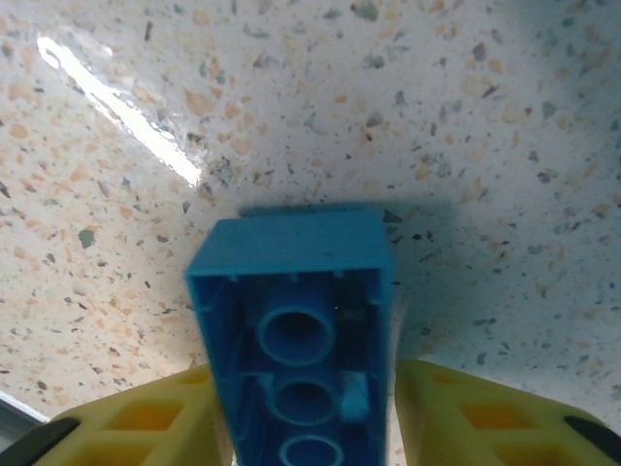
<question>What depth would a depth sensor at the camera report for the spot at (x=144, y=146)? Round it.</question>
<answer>Around 7 cm.</answer>
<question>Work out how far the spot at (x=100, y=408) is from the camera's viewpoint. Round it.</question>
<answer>It's 7 cm away.</answer>
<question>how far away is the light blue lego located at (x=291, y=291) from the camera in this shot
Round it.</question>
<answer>6 cm or so.</answer>
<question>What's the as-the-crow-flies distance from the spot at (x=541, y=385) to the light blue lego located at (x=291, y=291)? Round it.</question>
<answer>It comes to 8 cm.</answer>
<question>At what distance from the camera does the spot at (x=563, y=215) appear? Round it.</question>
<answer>Approximately 8 cm.</answer>
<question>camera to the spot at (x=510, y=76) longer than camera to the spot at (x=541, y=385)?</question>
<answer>no</answer>
